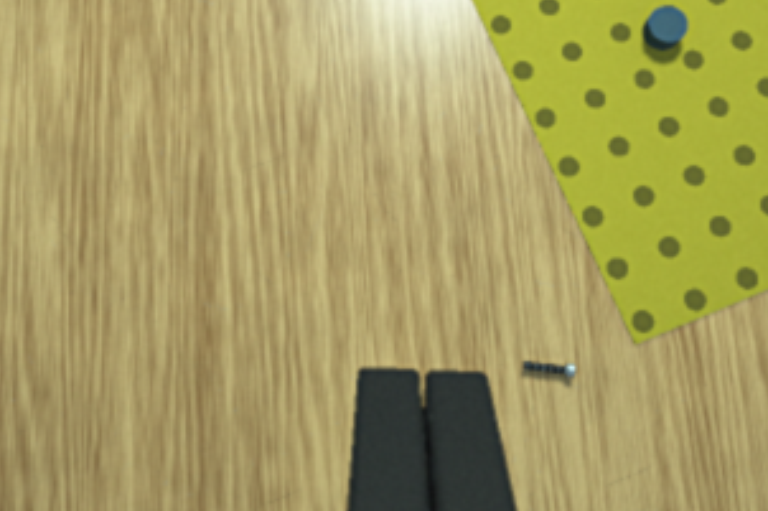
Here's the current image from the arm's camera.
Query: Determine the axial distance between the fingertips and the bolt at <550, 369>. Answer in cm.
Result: 19.2 centimetres
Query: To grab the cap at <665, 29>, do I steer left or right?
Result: right
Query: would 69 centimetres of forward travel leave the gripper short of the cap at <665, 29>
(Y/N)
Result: N
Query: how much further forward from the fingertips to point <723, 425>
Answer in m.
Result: 0.183 metres
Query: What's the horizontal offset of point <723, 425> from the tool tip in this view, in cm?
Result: 16.9 centimetres right
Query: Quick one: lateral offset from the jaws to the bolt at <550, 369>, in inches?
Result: 3.1 inches right
